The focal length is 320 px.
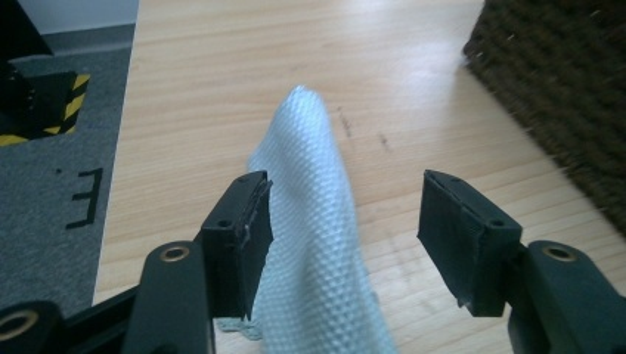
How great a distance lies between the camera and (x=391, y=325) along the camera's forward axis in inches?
5.61

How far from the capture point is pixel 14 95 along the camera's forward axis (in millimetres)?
1070

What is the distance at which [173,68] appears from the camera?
10.12 inches

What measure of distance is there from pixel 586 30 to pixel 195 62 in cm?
25.7

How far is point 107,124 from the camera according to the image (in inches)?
43.05

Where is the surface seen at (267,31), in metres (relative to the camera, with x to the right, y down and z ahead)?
(-0.042, -0.133, 0.291)

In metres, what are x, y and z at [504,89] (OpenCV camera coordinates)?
(0.134, -0.062, 0.223)

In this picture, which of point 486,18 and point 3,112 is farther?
point 3,112

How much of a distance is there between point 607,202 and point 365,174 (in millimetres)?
128

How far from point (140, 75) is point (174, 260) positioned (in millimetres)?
236

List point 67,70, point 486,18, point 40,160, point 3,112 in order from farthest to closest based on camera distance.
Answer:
point 67,70
point 3,112
point 40,160
point 486,18

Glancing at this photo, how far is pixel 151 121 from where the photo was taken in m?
0.220

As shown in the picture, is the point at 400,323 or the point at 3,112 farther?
the point at 3,112

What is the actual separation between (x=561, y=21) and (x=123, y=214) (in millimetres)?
263

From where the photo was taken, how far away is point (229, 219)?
7.2cm

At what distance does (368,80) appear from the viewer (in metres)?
0.247

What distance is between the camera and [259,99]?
234 mm
